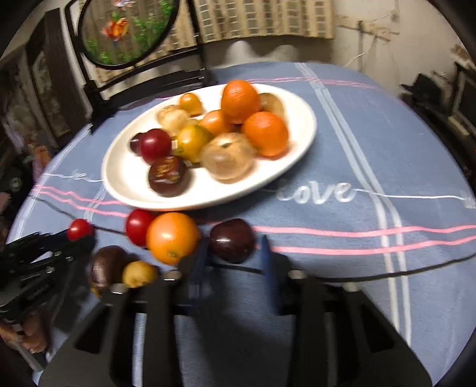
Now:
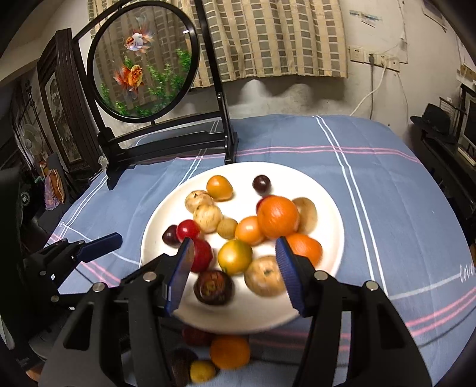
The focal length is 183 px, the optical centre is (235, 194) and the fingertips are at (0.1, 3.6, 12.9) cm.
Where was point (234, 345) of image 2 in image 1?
[178, 216]
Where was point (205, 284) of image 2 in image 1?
[156, 167]
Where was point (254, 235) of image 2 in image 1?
[218, 125]
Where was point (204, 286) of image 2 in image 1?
[155, 169]
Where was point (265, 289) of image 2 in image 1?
[221, 161]
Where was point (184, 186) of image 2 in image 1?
[158, 107]
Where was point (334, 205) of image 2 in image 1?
[303, 102]
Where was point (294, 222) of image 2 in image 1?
[256, 103]
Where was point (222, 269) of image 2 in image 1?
[178, 152]
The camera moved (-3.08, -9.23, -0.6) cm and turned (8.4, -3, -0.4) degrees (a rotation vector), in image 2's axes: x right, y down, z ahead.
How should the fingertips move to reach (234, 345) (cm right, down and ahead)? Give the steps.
Match in image 1: (178, 216)
Lens distortion: too large to triangulate
Estimated depth: about 11.6 cm
Right of the camera: about -0.1 cm
Down from the camera: about 12.8 cm
From the fingertips = (right, down, depth) - fingertips = (-0.1, 12.8, 11.6) - (0.1, 3.6, 12.9) = (-0.2, 9.2, -1.3) cm
Between the fingers? no
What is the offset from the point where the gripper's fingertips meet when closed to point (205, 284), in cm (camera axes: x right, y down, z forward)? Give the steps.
Match in image 1: (156, 167)
Lens distortion: too large to triangulate
Estimated depth: about 16.6 cm
Right of the camera: about -3.1 cm
Down from the camera: about 9.0 cm
From the fingertips = (right, down, depth) - fingertips = (-3.1, 9.0, 16.6) - (0.1, 3.6, 12.9) = (-3.2, 5.4, 3.7) cm
Between the fingers? no
